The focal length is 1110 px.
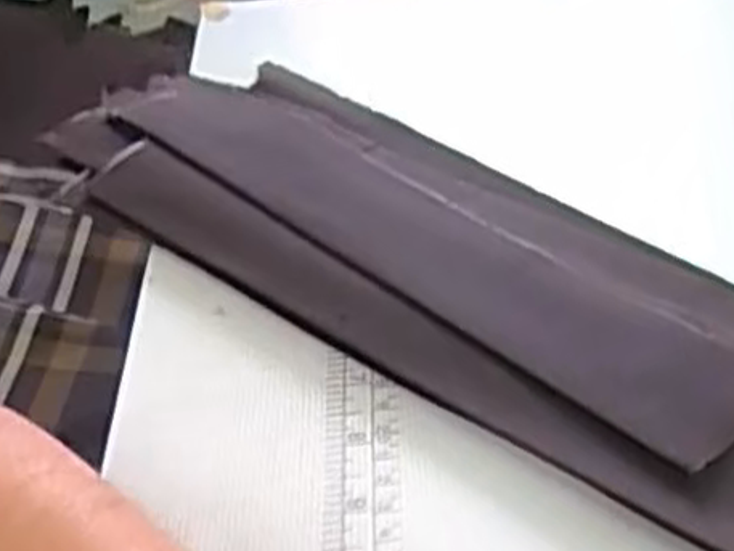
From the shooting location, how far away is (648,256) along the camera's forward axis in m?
0.38

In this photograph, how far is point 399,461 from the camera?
32.9 cm

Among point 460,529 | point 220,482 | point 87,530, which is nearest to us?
point 87,530

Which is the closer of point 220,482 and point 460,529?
point 460,529

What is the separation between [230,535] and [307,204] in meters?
0.13

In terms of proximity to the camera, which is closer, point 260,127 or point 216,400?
point 216,400

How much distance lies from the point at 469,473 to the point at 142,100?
249 mm

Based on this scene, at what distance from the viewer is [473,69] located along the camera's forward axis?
616 mm

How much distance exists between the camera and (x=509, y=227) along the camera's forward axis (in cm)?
40.0

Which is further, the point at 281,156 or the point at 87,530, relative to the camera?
the point at 281,156

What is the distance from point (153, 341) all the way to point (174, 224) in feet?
0.15

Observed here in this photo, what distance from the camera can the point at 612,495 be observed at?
0.29 m

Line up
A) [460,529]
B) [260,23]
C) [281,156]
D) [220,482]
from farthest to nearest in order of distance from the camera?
[260,23]
[281,156]
[220,482]
[460,529]

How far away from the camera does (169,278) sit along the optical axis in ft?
1.31

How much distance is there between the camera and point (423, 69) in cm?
62.5

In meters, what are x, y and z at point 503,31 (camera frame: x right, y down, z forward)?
(0.072, -0.129, 0.588)

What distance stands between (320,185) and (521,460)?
147mm

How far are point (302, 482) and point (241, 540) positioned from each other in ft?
0.08

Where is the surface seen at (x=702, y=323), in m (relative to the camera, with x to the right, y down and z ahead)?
(0.107, 0.015, 0.346)

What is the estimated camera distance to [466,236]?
386mm

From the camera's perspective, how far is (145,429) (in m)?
0.36

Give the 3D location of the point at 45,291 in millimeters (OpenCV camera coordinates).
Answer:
(-153, 8, 553)

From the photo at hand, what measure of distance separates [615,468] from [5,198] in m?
0.39
